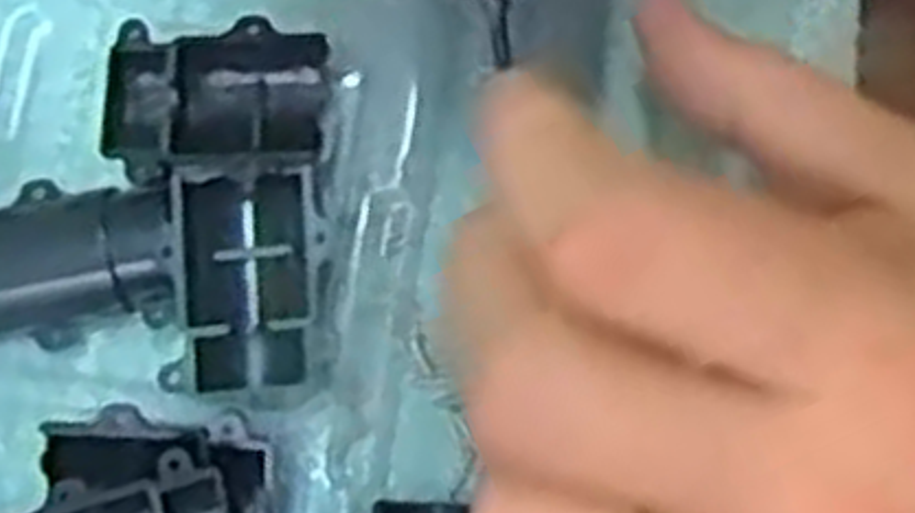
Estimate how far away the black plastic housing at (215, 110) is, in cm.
28.2
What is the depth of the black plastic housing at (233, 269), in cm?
27.3
